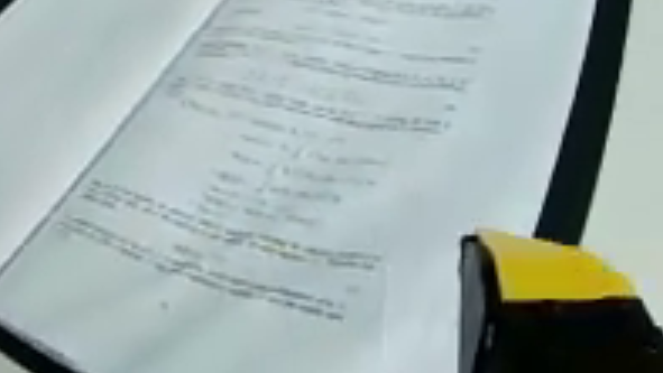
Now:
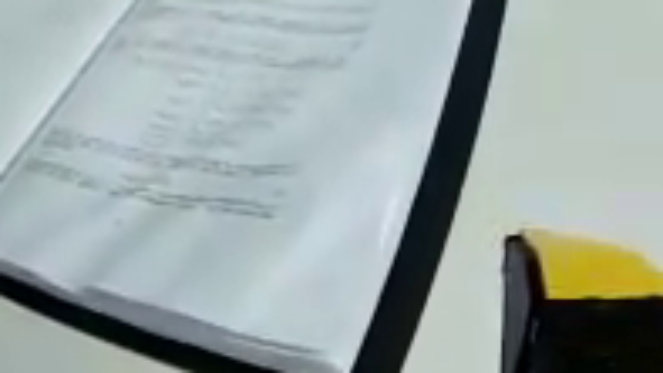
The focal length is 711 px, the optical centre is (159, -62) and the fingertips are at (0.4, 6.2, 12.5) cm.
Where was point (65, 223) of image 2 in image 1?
[102, 299]
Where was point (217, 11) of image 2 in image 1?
[291, 53]
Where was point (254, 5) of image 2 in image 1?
[334, 47]
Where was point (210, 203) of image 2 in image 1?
[270, 293]
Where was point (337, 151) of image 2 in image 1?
[423, 239]
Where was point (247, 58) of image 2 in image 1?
[323, 113]
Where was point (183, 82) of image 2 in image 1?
[249, 137]
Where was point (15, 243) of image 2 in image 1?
[44, 316]
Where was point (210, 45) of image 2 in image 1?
[282, 93]
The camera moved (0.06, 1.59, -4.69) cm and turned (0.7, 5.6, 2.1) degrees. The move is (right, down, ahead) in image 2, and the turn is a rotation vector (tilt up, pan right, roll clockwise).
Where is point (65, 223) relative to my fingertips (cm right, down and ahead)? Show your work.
Match in image 1: (102, 299)
Lens distortion: too large to triangulate
Estimated depth ~ 27.6 cm
Right of the camera ~ -3.9 cm
Down from the camera ~ 11.8 cm
Offset = (right, down, depth) - fingertips = (-3.9, 11.8, 27.6) - (0.4, 6.2, 12.5) = (-4.3, 5.6, 15.1) cm
Would the fingertips close on that exact spot? no
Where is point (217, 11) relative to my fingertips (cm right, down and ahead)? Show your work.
Match in image 1: (291, 53)
Lens distortion: small
Corrected for the turn = (291, 53) rotated by (-0.7, -5.6, -2.1) degrees = (225, 57)
Disparity in y = 57 - 11 = 46 px
Pixels from centre = 57 - (-62) = 119 px
Depth = (focal length * move down - pixels from centre * move ahead) / disparity = (711 * 1.59 - 119 * (-4.69)) / 46 = (1130.49 - (-558.11)) / 46 = 1688.6 / 46 = 36.7 cm
Right of the camera = (x - centre x) * depth / focal length = (217 - 159) * 36.7 / 711 = 3.0 cm
Down from the camera = (y - centre y) * depth / focal length = (11 - (-62)) * 36.7 / 711 = 3.8 cm
Offset = (right, down, depth) - fingertips = (3.0, 3.8, 36.7) - (0.4, 6.2, 12.5) = (2.6, -2.4, 24.2) cm
Would the fingertips close on that exact spot? no
